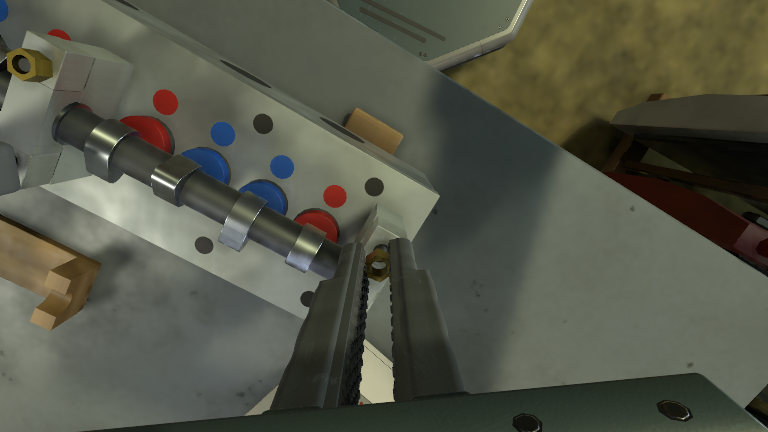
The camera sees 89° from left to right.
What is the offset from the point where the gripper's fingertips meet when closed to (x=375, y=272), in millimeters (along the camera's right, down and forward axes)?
(-2, 5, -2)

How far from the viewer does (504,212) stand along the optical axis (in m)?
0.389

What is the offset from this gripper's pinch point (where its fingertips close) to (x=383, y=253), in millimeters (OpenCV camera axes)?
(2, -5, -3)

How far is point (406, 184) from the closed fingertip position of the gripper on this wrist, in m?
0.076

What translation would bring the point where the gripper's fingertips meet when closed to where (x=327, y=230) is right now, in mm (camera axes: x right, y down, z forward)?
(-35, -15, 55)

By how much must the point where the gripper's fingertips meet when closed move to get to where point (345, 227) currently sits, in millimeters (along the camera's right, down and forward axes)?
(-24, -16, 67)

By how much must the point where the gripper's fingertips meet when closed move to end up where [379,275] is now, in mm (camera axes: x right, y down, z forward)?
(0, 6, -5)

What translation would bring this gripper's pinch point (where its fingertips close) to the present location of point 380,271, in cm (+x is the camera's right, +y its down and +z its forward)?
(0.1, 0.5, 0.0)

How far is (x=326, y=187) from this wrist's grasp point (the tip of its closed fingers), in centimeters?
8.2

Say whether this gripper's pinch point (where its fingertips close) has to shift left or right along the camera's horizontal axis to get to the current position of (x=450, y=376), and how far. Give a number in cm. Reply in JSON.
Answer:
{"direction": "right", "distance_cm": 1.9}

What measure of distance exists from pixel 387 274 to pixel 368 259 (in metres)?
0.012

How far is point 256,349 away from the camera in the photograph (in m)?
0.428

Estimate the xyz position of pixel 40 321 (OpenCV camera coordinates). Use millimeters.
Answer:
(-325, 100, 372)

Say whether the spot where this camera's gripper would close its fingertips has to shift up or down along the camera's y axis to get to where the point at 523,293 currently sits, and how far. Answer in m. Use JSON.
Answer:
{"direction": "down", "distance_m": 0.057}

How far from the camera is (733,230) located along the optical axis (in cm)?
68.4

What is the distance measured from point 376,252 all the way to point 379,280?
0.047 ft

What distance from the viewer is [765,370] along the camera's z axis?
435mm

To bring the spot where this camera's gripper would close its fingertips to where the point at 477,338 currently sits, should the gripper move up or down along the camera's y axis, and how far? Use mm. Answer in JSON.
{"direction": "down", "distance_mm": 108}

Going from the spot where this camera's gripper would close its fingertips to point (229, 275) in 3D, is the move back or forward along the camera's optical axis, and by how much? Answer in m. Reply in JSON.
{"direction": "forward", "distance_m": 0.076}
